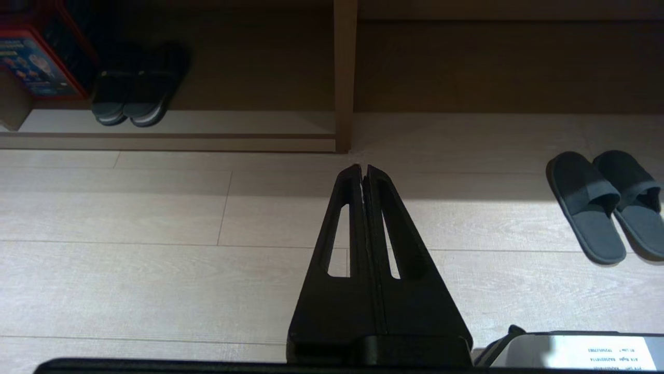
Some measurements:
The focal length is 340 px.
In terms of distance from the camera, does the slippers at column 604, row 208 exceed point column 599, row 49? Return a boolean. False
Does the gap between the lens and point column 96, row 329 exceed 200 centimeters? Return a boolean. False
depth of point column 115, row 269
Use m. 0.730
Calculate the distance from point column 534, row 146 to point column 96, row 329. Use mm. 1087
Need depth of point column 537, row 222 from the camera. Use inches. 30.1
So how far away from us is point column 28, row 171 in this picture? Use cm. 85.4
